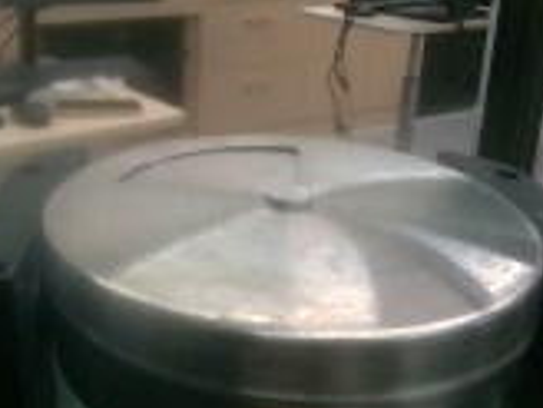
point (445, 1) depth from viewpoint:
193.6 centimetres.
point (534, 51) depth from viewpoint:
130.8 centimetres.
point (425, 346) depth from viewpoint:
6.7 centimetres.
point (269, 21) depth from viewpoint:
290.9 centimetres.
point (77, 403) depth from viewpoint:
7.6 centimetres.
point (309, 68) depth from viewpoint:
312.3 centimetres.
